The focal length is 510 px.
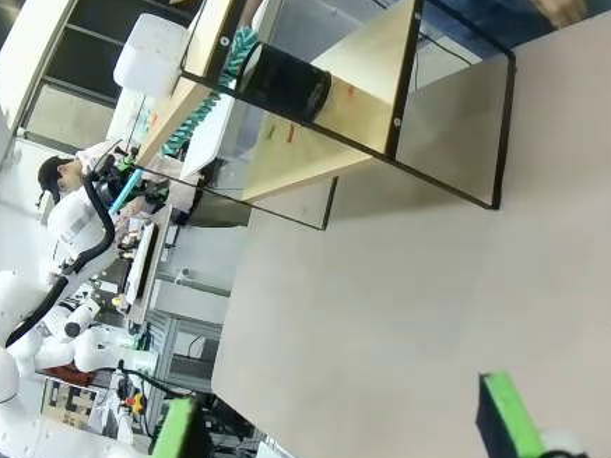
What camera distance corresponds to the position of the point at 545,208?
46.4 cm

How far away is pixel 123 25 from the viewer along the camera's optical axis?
4.969m

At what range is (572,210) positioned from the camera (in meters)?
0.434

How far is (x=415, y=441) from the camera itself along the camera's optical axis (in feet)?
1.730

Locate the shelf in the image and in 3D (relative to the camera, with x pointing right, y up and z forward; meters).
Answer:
(360,112), at (0.057, 0.125, 0.526)

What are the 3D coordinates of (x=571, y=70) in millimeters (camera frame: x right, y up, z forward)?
(285, 174, 474)

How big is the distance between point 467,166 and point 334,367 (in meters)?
0.350

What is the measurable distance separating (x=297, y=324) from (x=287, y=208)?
281 millimetres

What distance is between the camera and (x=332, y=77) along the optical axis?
0.630 meters

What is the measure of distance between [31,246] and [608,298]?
17.756ft

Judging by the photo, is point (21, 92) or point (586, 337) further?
point (21, 92)

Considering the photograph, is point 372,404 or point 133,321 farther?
point 133,321

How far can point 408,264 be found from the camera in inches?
25.30

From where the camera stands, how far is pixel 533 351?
16.89 inches

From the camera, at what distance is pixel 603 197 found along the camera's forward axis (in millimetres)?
405

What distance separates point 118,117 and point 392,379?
16.972 feet

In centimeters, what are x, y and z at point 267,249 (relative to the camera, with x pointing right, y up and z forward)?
(-8.2, -4.4, 108.8)

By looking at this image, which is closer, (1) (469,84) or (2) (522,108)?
(2) (522,108)
